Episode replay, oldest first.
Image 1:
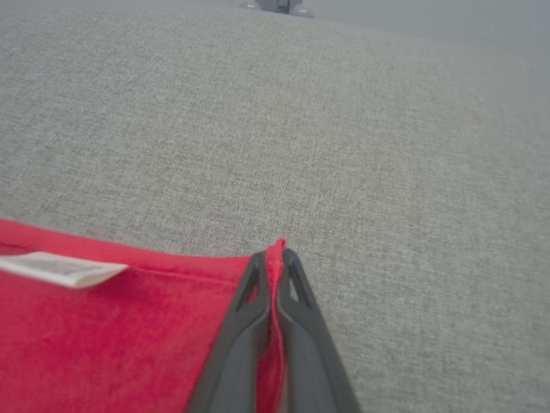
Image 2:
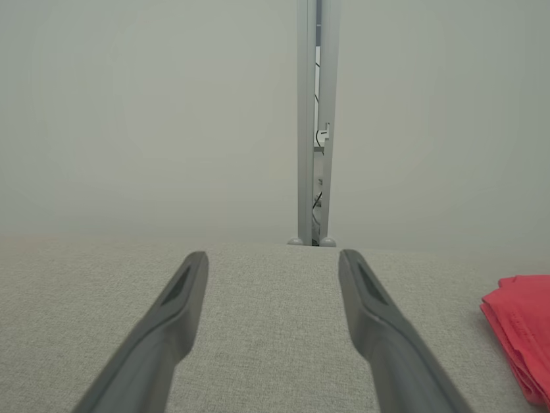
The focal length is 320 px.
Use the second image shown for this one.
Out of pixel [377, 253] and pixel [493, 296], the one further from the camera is pixel [377, 253].
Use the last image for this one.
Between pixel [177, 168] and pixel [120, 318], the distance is 48.5 centimetres.
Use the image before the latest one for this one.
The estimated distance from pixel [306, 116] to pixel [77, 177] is 10.2 centimetres.
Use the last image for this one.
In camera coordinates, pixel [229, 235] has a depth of 79.5 centimetres.
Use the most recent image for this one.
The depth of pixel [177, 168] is 75.1 centimetres.
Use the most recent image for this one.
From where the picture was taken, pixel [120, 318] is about 31.4 centimetres away.
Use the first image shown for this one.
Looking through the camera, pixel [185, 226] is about 11.4 centimetres away.
